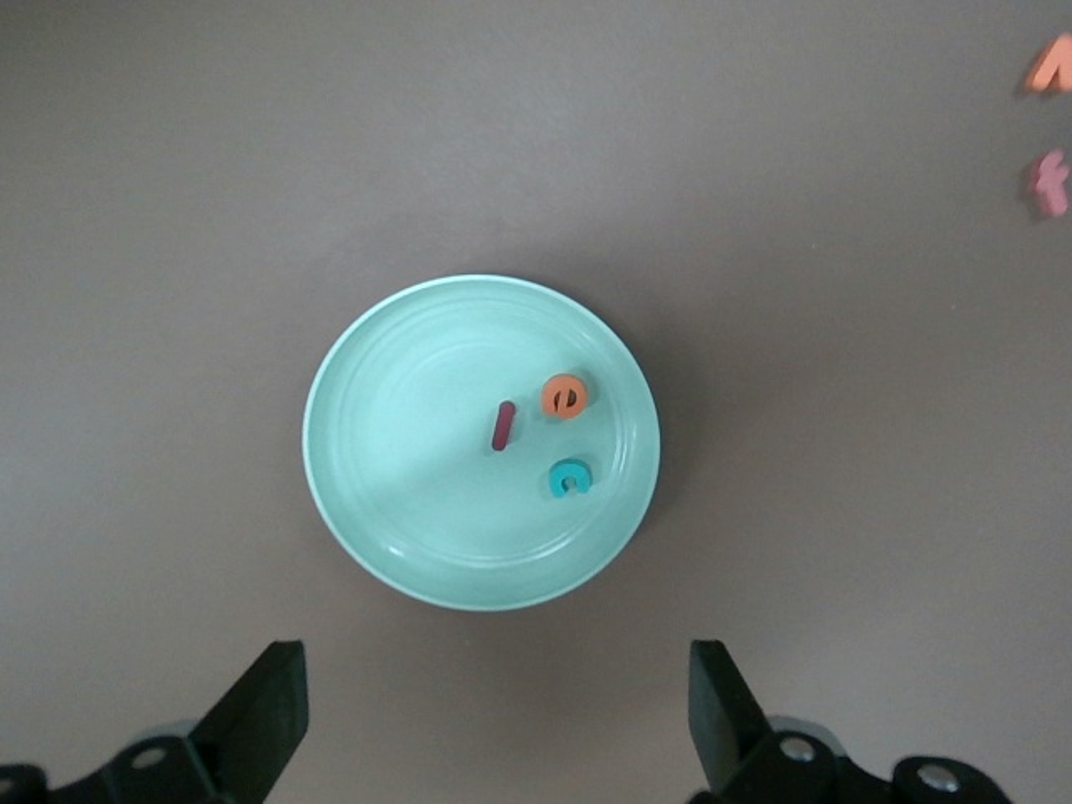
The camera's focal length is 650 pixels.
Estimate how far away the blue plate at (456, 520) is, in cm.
36.3
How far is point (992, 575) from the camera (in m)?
0.418
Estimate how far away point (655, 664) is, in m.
0.429
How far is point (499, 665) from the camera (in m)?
0.427
